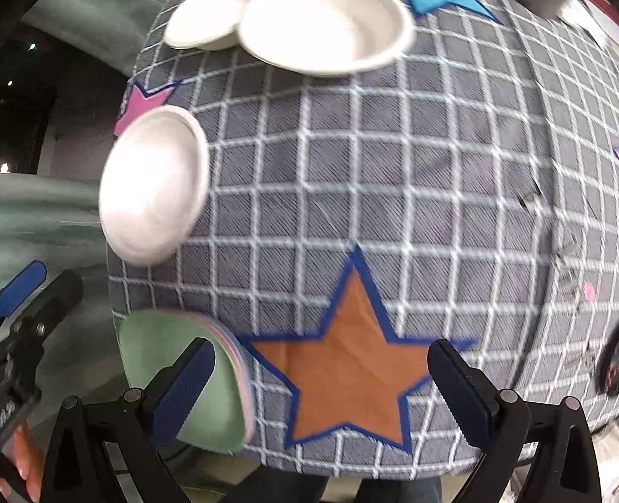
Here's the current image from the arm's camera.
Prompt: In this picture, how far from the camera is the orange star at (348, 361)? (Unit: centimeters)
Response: About 20.8 centimeters from the camera.

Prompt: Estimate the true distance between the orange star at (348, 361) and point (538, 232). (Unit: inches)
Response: Straight line: 8.3 inches.

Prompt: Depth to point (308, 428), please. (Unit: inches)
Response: Estimated at 8.7 inches.

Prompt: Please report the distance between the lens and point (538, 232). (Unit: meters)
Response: Looks like 0.163 meters.

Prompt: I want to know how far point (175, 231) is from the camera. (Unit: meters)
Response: Estimated at 0.222 meters.

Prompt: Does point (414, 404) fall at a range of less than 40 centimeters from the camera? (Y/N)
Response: Y

